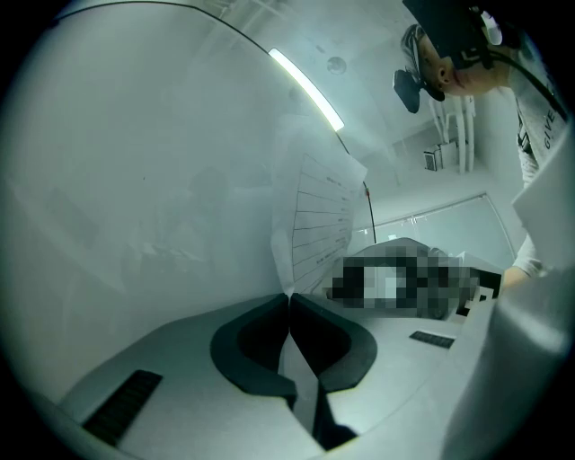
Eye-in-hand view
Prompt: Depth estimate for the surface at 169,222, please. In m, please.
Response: 0.070 m

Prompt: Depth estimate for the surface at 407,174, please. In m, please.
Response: 1.816 m

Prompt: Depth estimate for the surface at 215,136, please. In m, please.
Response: 0.103 m

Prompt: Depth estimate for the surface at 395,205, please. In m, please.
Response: 1.867 m

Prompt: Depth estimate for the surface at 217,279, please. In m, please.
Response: 0.086 m

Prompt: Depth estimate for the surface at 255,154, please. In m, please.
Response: 0.133 m

